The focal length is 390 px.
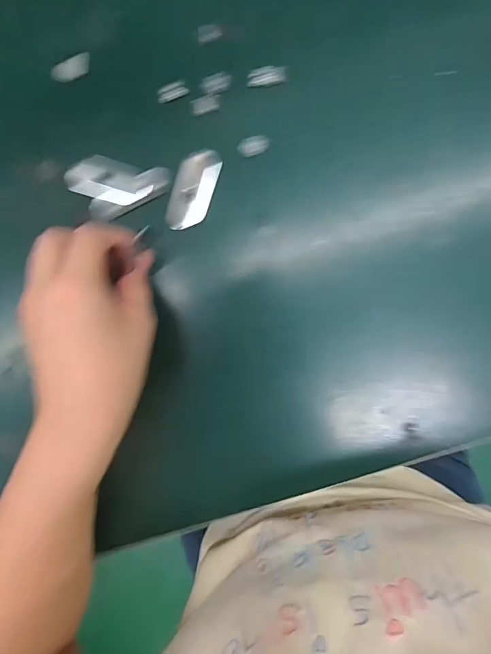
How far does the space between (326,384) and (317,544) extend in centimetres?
28.7

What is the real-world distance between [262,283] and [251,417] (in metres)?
0.180

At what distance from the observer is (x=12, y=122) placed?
271 millimetres

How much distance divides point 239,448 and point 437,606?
335mm

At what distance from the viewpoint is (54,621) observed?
0.249m

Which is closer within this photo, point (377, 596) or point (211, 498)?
point (377, 596)

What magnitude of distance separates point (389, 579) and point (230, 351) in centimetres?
33.4

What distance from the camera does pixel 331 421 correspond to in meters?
0.533

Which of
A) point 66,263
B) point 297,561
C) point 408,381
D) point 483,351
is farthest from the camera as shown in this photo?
point 408,381

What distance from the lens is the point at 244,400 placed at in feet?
1.745

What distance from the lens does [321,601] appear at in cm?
22.3

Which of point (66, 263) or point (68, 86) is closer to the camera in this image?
point (66, 263)

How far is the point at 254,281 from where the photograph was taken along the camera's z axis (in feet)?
1.651

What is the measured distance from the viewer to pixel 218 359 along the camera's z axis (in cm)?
52.3

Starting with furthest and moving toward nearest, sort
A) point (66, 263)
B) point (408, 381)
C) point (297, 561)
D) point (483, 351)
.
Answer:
point (408, 381) > point (483, 351) > point (297, 561) > point (66, 263)

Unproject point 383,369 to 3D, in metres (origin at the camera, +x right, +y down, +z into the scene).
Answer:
(0.181, 0.056, 0.511)

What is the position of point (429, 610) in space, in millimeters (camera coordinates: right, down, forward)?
(98, 151, 209)

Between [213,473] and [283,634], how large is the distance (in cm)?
30.7

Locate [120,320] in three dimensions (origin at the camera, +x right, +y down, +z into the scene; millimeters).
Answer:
(-70, -4, 218)

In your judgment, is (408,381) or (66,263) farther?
(408,381)

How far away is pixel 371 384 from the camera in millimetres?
519

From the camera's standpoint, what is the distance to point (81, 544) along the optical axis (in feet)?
0.847

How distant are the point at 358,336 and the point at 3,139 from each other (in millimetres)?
424
